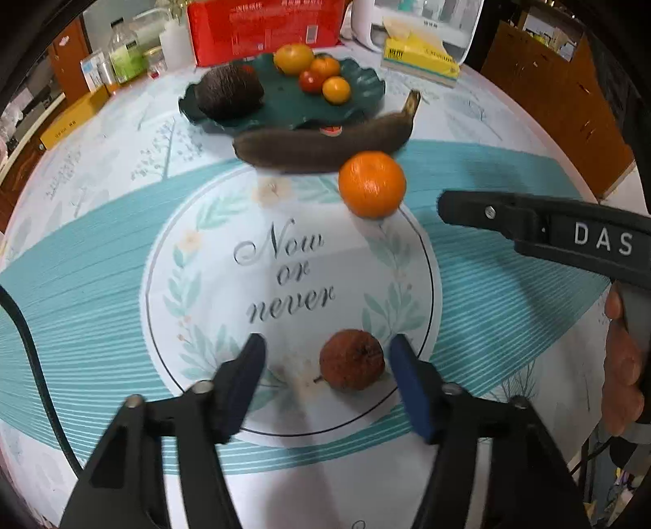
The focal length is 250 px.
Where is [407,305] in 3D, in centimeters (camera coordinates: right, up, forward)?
(5.1, -1.8, 14.6)

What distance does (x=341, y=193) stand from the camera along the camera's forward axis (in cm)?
15.6

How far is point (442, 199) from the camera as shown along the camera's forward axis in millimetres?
119

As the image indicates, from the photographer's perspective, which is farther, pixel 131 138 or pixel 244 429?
pixel 131 138

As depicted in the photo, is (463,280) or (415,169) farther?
(415,169)

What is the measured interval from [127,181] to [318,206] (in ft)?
0.646

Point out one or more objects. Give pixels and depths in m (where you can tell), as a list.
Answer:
- black cable (37,366)
- shrivelled brown fruit (352,360): 0.107 m

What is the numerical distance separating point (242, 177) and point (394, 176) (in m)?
0.116

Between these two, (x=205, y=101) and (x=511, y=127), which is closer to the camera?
(x=205, y=101)

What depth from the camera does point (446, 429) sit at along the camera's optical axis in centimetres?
5.5

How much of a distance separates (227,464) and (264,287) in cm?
10.9

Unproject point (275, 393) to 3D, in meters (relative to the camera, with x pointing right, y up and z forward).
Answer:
(-0.026, -0.063, 0.122)

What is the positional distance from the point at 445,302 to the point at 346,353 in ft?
0.266

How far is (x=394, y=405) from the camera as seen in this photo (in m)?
0.122

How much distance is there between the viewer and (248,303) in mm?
141

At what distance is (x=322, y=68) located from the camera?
0.232 m

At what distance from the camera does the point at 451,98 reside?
0.281 meters

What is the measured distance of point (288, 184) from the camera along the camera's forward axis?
0.178m
